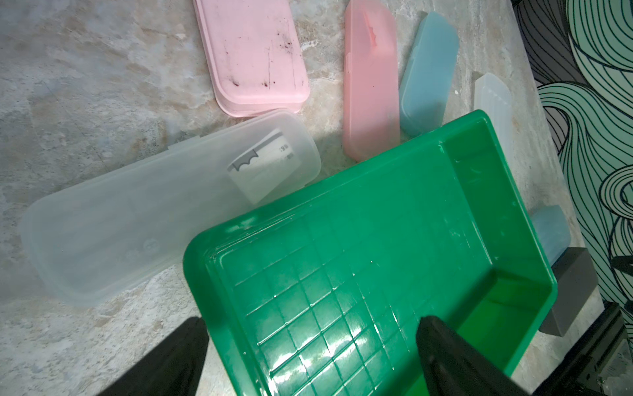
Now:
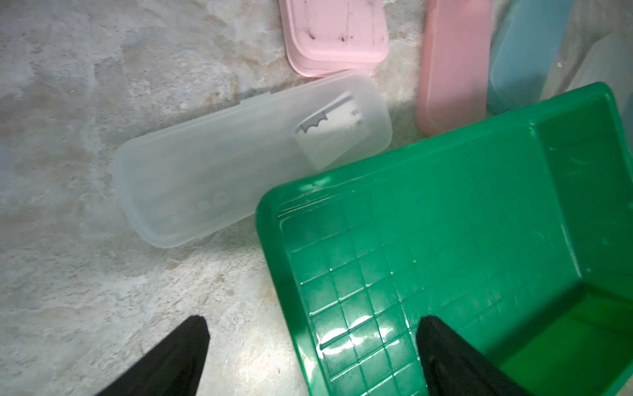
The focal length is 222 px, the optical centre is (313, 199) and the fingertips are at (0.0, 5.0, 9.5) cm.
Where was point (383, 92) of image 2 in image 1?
[311, 125]
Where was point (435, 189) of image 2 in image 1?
[364, 208]
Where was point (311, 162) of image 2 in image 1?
[247, 197]
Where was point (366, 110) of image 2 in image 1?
[295, 144]
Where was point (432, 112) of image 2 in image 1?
[355, 141]
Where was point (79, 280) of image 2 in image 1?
out of view
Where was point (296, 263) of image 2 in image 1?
[239, 296]
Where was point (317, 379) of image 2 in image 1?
out of view
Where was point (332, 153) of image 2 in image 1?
[266, 186]
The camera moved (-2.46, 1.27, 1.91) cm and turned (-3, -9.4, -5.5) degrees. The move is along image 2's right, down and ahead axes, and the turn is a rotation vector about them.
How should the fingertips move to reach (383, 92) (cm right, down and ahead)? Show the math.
In image 1: (311, 125)
Lens distortion: small
Corrected for the turn = (311, 125) rotated by (3, 9.4, 5.5) degrees = (356, 113)
Disparity in x = 356 - 383 = -27 px
Pixels from centre = 356 - 313 = 43 px
Depth = (focal length * move right - pixels from centre * move ahead) / disparity = (222 * (-2.46) - 43 * 1.91) / (-27) = (-546.12 - 82.13) / (-27) = -628.25 / (-27) = 23.3 cm
Right of the camera ~ 7.3 cm
Down from the camera ~ -10.5 cm
From the fingertips = (right, down, depth) - fingertips = (7.3, -10.5, 23.3) - (0.0, 5.0, 9.5) = (7.3, -15.5, 13.8) cm
Between the fingers? no
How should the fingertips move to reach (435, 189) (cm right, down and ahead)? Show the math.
In image 1: (364, 208)
Lens distortion: small
Corrected for the turn = (364, 208) rotated by (3, 9.4, 5.5) degrees = (403, 203)
Disparity in x = 403 - 435 = -32 px
Pixels from centre = 403 - 313 = 90 px
Depth = (focal length * move right - pixels from centre * move ahead) / disparity = (222 * (-2.46) - 90 * 1.91) / (-32) = (-546.12 - 171.9) / (-32) = -718.02 / (-32) = 22.4 cm
Right of the camera = (x - centre x) * depth / focal length = (435 - 313) * 22.4 / 222 = 12.3 cm
Down from the camera = (y - centre y) * depth / focal length = (189 - 199) * 22.4 / 222 = -1.0 cm
From the fingertips = (right, down, depth) - fingertips = (12.3, -1.0, 22.4) - (0.0, 5.0, 9.5) = (12.3, -6.0, 12.9) cm
Between the fingers? no
